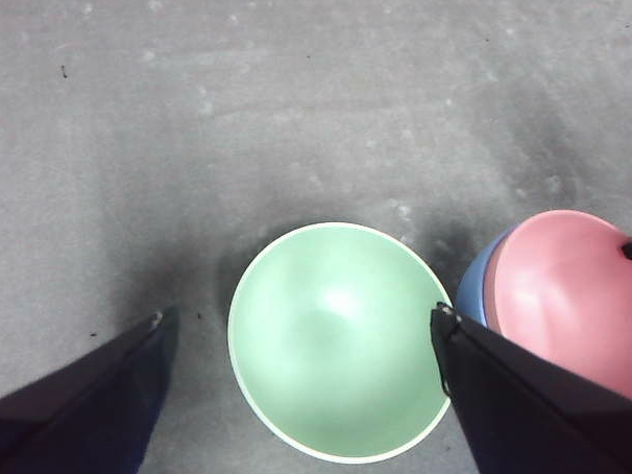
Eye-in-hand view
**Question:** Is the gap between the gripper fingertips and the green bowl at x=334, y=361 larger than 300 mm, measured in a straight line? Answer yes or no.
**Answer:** no

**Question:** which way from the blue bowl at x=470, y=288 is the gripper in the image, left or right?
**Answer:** left

